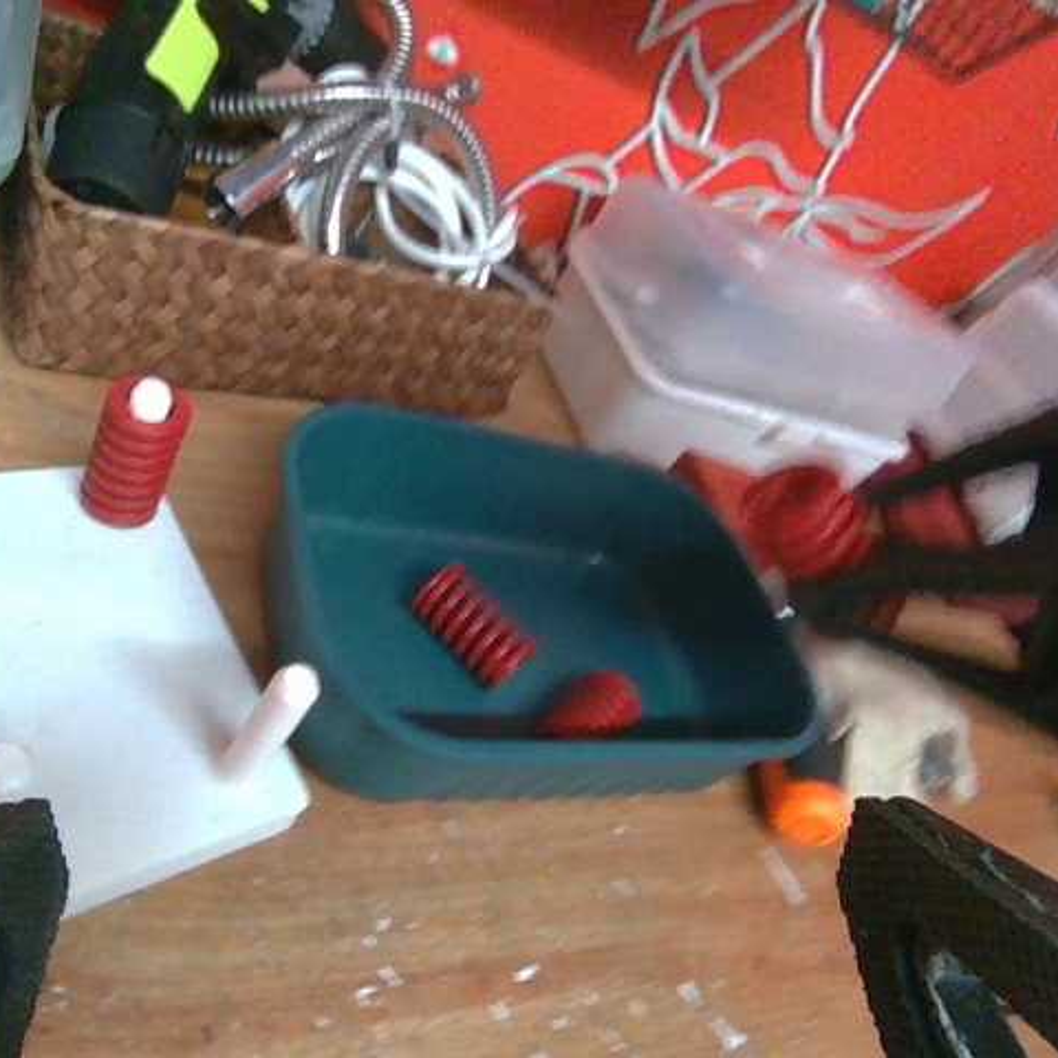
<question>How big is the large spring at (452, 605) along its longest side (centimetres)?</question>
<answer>Approximately 5.4 cm.</answer>
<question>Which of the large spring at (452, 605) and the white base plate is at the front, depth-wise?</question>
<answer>The white base plate.</answer>
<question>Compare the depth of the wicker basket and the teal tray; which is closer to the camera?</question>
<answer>The wicker basket.</answer>
